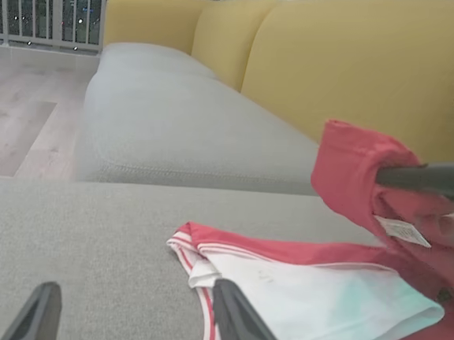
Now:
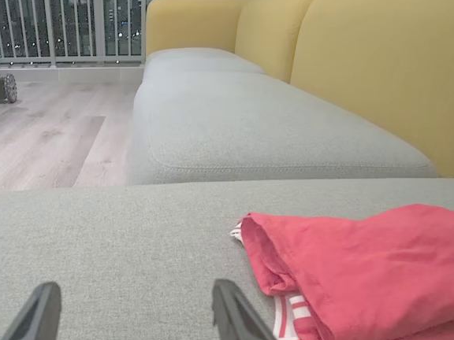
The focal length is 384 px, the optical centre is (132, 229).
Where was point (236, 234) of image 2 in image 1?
[172, 245]
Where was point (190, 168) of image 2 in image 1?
[134, 168]
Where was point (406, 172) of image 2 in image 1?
hidden
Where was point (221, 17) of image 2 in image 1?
[180, 18]
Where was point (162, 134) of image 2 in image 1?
[110, 129]
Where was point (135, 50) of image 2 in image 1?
[93, 39]
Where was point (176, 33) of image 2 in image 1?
[135, 27]
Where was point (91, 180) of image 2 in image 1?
[34, 169]
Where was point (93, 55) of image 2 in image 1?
[49, 38]
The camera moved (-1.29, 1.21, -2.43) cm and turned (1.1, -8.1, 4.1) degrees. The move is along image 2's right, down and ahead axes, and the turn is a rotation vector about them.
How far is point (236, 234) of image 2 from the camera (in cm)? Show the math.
Match in image 1: (172, 245)
Lens distortion: small
Without the rotation = (172, 245) rotated by (-1.1, 8.1, -4.1) degrees = (229, 248)
Shift in y = 248 - 234 = 14 px
Pixels from centre = 248 - 229 = 19 px
Depth = (focal length * move down - pixels from centre * move ahead) / shift = (384 * 1.21 - 19 * (-2.43)) / 14 = (464.64 - (-46.17)) / 14 = 510.81 / 14 = 36.5 cm
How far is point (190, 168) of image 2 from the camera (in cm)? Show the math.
Match in image 1: (134, 168)
Lens distortion: small
Without the rotation = (134, 168) rotated by (-1.1, 8.1, -4.1) degrees = (184, 173)
Shift in x = 184 - 190 = -6 px, too small to triangulate
Estimated depth ~ 69.4 cm
